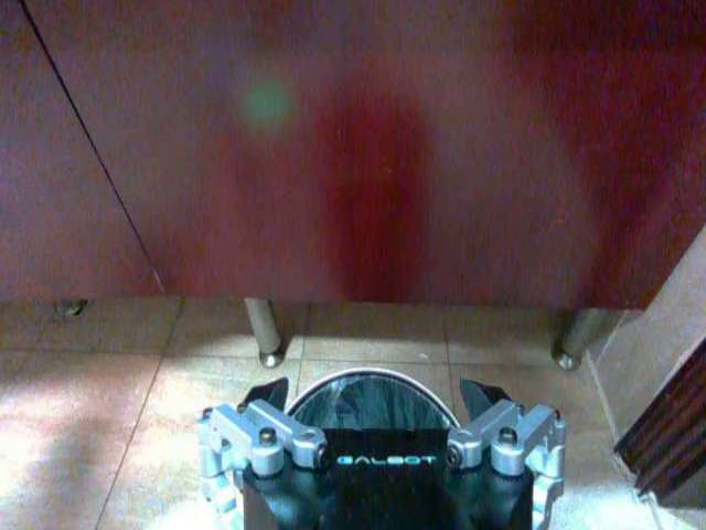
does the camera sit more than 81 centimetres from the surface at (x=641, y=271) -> nope
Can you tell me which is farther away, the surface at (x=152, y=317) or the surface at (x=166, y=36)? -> the surface at (x=152, y=317)
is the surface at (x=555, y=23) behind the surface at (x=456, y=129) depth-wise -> nope
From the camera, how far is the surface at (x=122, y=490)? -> around 60.9 centimetres
